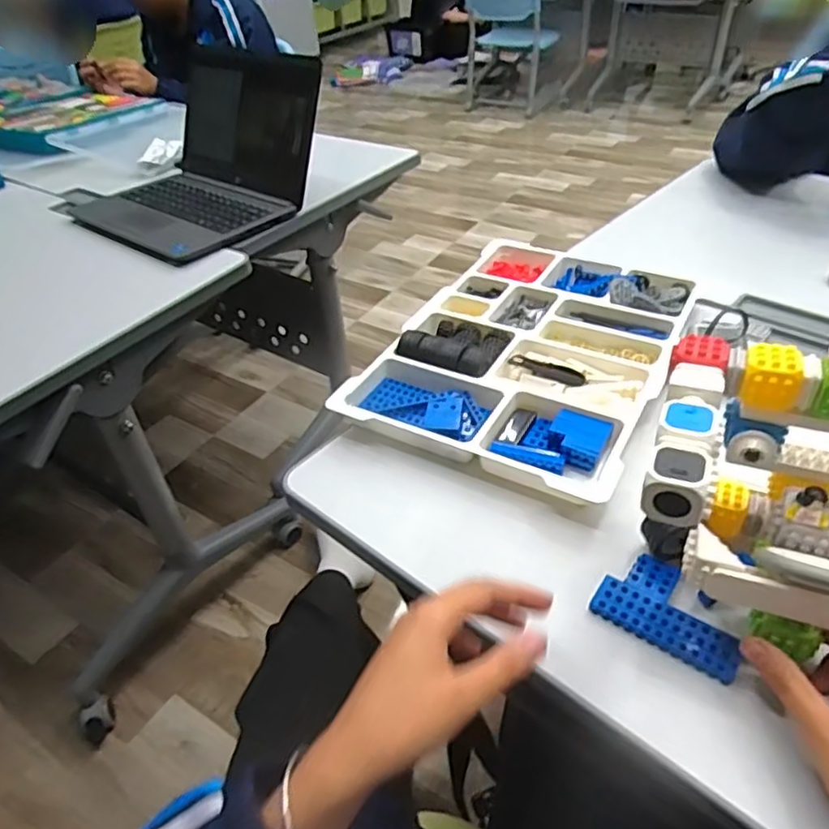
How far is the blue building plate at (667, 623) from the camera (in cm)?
44.0
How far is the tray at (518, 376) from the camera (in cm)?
66.5
